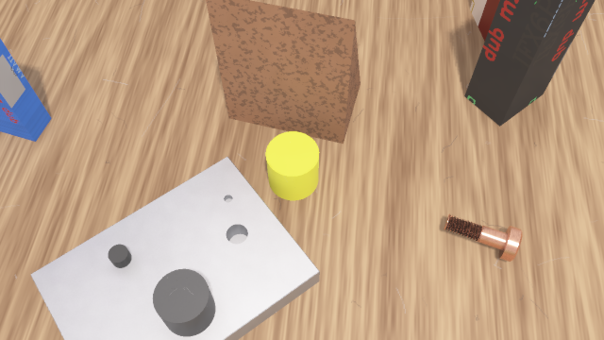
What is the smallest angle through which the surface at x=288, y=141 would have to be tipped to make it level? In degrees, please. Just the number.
0
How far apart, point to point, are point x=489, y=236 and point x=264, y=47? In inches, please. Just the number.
7.5
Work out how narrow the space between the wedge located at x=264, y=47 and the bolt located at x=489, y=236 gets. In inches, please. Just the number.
3.8
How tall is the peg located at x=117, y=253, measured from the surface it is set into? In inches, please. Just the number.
0.4
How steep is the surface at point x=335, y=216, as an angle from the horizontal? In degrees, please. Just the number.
0
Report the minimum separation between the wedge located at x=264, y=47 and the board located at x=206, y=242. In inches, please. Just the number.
1.7
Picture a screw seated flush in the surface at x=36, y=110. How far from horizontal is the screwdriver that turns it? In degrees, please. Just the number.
0
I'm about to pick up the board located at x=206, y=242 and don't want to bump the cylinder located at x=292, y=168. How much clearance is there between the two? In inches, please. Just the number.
0.6
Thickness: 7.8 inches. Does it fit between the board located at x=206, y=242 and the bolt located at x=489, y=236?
no
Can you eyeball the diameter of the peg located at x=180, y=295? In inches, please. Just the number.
1.3
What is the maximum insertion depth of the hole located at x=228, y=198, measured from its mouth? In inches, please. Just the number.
0.2
